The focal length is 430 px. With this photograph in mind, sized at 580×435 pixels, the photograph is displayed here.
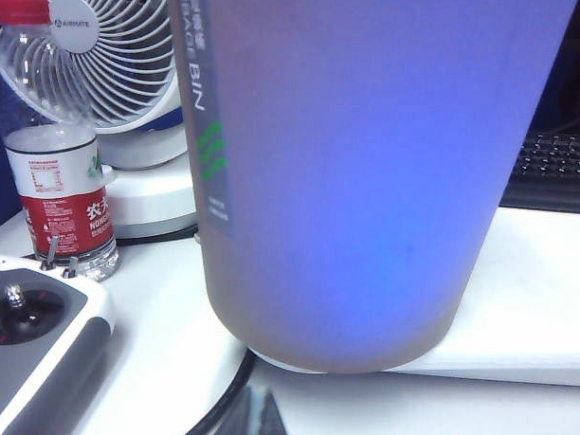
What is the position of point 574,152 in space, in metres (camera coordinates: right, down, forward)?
(0.296, -0.068, 0.443)

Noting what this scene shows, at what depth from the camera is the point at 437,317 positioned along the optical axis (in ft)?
0.753

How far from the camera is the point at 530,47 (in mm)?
161

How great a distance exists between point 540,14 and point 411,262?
0.108 m

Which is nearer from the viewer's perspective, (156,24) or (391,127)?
(391,127)

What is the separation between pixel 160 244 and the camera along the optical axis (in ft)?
1.396

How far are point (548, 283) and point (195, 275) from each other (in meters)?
0.278

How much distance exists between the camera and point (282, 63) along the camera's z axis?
15.2 cm

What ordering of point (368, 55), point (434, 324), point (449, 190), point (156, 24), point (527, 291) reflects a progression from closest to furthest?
1. point (368, 55)
2. point (449, 190)
3. point (434, 324)
4. point (527, 291)
5. point (156, 24)

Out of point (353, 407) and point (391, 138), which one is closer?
point (391, 138)

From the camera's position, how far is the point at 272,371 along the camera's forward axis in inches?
11.42

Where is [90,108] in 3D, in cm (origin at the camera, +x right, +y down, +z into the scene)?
(-15.6, -8.5, 34.3)

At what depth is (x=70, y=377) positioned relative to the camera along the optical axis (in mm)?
243

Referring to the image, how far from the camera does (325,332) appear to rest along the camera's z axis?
0.213 metres

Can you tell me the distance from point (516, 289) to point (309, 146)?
0.208 meters

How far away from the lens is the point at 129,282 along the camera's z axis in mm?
373

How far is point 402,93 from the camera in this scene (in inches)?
6.01

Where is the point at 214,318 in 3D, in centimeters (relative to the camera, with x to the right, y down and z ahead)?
(-5.8, 7.9, 33.5)

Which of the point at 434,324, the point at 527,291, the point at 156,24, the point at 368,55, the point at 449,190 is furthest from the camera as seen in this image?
the point at 156,24

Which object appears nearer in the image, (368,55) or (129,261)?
(368,55)

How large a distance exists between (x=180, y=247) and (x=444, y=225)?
0.952 feet

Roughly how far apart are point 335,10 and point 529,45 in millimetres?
77

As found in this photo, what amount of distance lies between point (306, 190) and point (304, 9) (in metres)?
0.066
